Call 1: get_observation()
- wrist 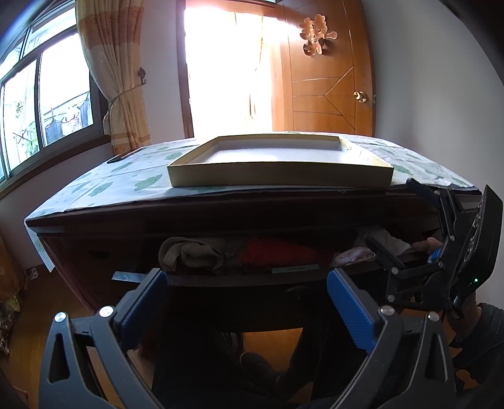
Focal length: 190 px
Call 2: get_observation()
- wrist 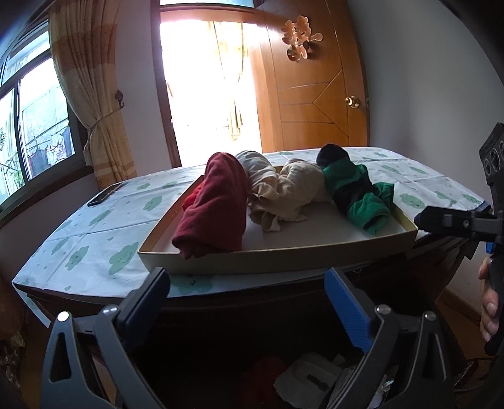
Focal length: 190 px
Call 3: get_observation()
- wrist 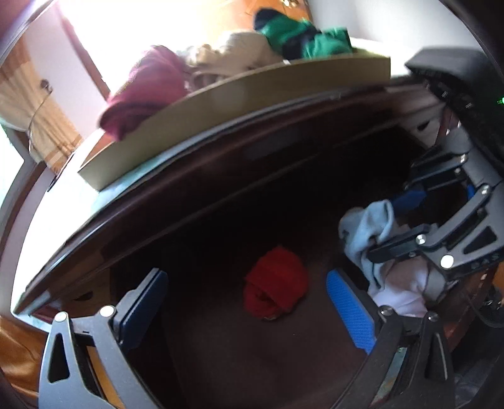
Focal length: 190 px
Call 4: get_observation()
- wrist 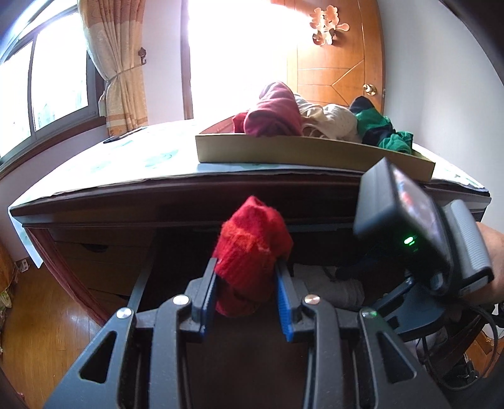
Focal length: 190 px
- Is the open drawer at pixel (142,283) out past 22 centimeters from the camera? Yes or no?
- No
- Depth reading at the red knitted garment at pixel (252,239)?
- 9.2 centimeters
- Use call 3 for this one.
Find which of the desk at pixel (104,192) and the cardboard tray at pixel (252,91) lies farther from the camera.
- The desk
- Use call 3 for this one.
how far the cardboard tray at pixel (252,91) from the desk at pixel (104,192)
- 13.5 centimeters
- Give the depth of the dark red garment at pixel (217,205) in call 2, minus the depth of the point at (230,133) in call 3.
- 6.1 centimeters
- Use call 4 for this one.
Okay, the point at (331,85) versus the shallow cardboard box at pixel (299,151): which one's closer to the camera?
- The shallow cardboard box at pixel (299,151)
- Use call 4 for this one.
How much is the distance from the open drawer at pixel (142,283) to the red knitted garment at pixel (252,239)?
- 12.6 centimeters
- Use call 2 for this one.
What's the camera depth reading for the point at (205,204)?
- 16.9 centimeters
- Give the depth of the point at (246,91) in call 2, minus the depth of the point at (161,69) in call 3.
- 250.4 centimeters
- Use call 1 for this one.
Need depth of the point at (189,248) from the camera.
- 20.4 centimeters
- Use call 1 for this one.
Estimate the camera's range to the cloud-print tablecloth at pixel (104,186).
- 29.2 centimeters
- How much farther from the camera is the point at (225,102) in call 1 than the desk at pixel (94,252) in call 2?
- 227.9 centimeters
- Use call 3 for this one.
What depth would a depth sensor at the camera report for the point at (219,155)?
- 10.6 centimeters
